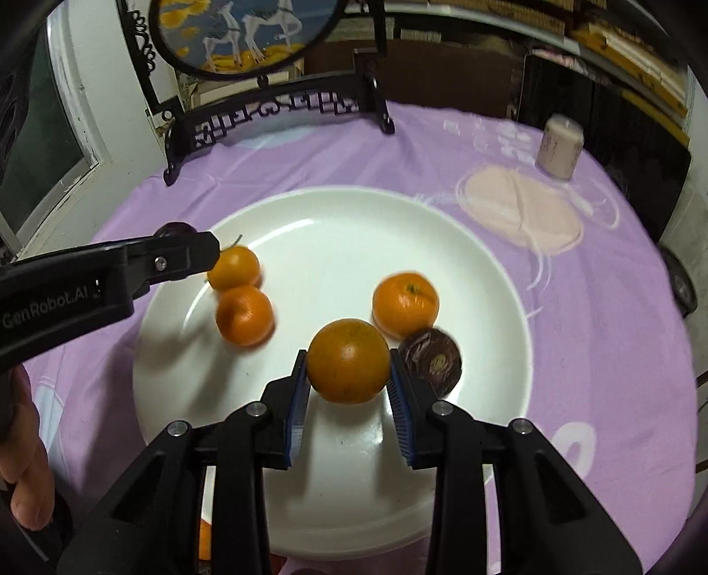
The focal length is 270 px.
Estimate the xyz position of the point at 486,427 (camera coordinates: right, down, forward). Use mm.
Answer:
(42, 43, 69)

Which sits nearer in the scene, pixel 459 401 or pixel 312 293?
pixel 459 401

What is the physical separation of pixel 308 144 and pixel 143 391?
0.38 m

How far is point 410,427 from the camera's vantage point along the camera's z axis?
7.2cm

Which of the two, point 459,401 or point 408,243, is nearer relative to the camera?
point 459,401

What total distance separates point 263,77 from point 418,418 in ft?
1.58

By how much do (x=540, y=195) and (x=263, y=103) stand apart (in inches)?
17.43

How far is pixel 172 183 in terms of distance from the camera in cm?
36.5

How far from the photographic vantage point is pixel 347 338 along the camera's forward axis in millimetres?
108

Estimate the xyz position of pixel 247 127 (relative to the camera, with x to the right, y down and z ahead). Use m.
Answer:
(-0.183, -0.286, 0.397)

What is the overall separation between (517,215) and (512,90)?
91.1 cm

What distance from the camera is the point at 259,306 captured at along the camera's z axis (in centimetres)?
16.4

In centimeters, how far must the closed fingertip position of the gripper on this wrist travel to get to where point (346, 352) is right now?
2.7

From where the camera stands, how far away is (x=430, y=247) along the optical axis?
0.658 ft

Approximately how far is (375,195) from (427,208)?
45 mm

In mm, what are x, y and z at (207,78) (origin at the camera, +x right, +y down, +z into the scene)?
(-227, -334, 290)

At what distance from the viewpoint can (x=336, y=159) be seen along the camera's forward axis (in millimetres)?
330

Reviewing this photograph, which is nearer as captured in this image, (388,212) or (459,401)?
(459,401)

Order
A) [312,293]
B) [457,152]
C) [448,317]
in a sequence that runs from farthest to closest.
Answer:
[457,152] > [312,293] > [448,317]

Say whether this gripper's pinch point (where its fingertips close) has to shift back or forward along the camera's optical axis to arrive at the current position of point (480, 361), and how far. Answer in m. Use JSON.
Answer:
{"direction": "forward", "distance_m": 0.020}

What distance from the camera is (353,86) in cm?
37.0

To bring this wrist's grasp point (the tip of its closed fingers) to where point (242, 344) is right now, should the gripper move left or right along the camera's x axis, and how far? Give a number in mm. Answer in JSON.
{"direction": "left", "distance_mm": 71}

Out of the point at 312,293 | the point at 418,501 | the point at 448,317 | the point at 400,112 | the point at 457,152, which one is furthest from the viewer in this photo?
the point at 400,112

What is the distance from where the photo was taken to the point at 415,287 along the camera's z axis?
151 millimetres

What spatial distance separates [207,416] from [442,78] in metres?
1.15

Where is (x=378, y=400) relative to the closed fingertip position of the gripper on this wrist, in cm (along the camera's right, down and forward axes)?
(1.5, 2.9, 2.1)

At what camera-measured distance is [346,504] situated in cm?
11.3
